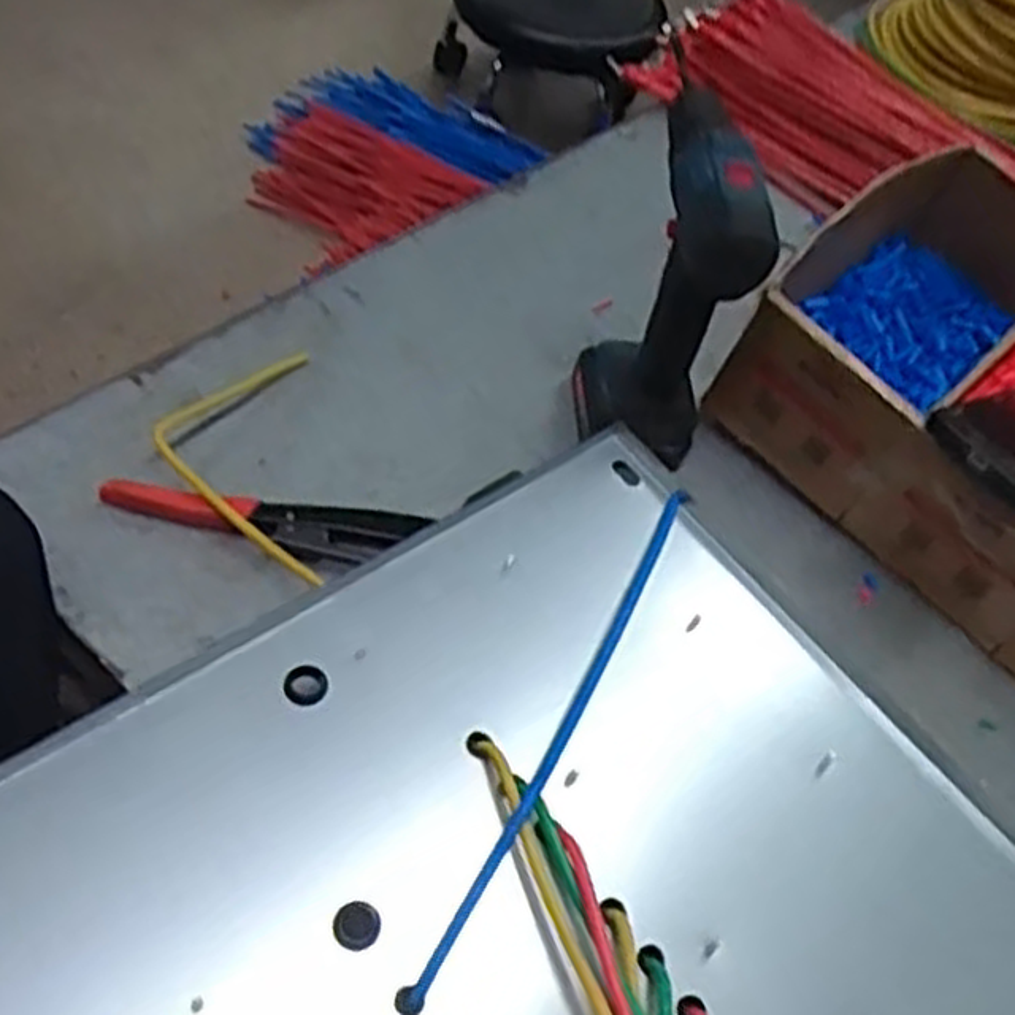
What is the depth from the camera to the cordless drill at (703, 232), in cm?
68.8
